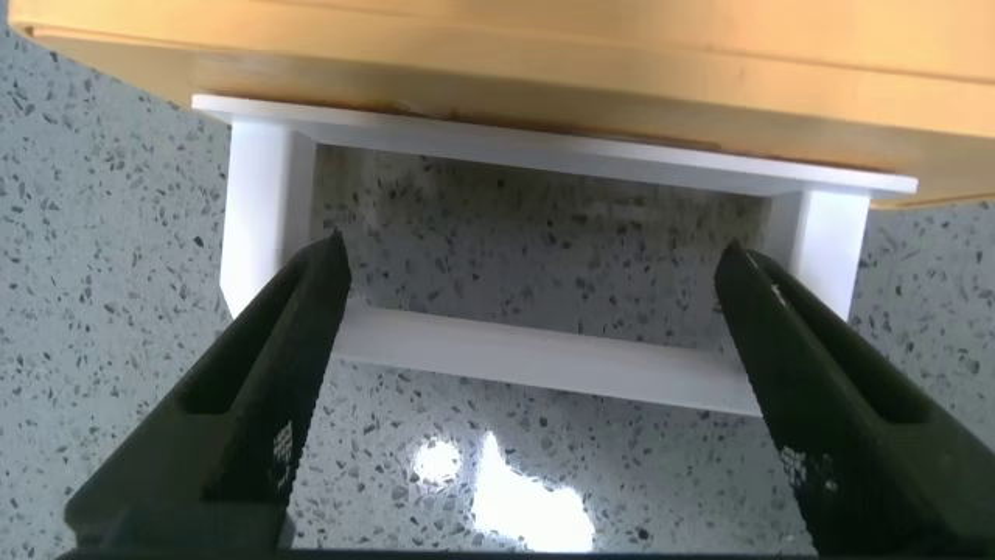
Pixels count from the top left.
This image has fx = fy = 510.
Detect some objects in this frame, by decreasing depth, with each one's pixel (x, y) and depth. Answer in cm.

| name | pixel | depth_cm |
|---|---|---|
| white plastic frame | [815, 226] | 11.0 |
| light wooden box | [827, 111] | 7.7 |

